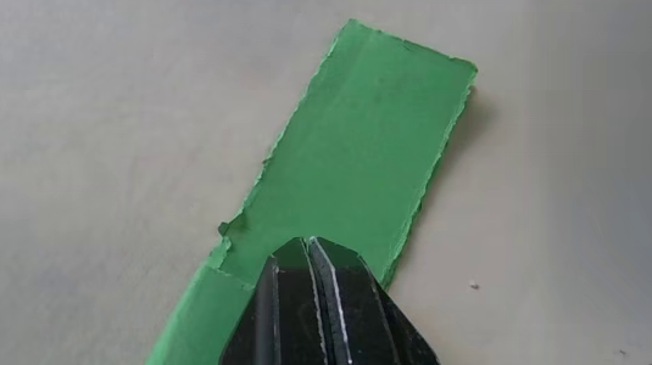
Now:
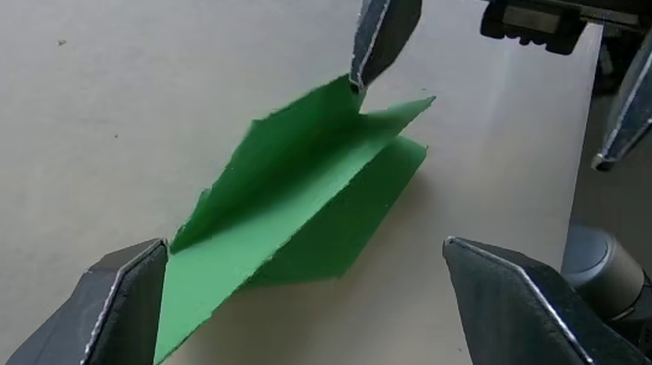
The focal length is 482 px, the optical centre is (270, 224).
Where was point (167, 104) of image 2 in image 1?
[32, 131]
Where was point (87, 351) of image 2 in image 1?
on the gripper
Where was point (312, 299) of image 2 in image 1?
hidden
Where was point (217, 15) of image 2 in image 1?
out of view
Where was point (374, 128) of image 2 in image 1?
moved
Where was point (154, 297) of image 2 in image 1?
on the gripper
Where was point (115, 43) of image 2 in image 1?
out of view
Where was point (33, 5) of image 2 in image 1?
out of view
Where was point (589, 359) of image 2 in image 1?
on the gripper
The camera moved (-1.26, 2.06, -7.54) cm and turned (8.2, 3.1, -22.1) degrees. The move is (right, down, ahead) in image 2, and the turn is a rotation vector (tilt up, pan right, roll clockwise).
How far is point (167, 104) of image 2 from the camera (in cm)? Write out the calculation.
Same point in image 1: (32, 131)
Lens distortion: small
Corrected for the turn = (32, 131) rotated by (-8.2, -3.1, 22.1) degrees = (47, 111)
Parallax in x = 47 - 167 = -120 px
Pixels from centre = 47 - 270 = -223 px
Depth = (focal length · move right - pixels from centre · move ahead) / parallax = (482 · (-1.26) - (-223) · (-7.54)) / (-120) = (-607.32 - 1681.42) / (-120) = -2288.74 / (-120) = 19.1 cm
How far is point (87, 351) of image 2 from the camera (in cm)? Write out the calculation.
Same point in image 1: it moves with the camera, so can't triangulate
Depth ≈ 6.0 cm
